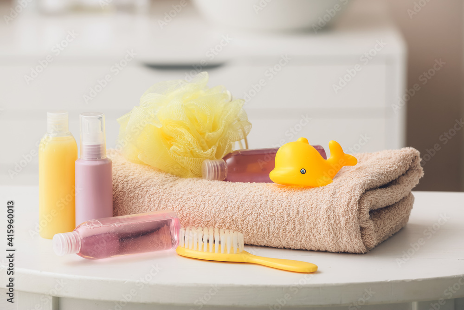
> how far away is the yellow baby hairbrush from the camera in this shot
78.8 centimetres
> Guess how far the folded beige towel is from the lens.
79.4 centimetres
> How long would a straight line from the yellow mesh shower puff near (x=182, y=126) to the yellow baby hairbrush near (x=230, y=249) be?
16.6 centimetres
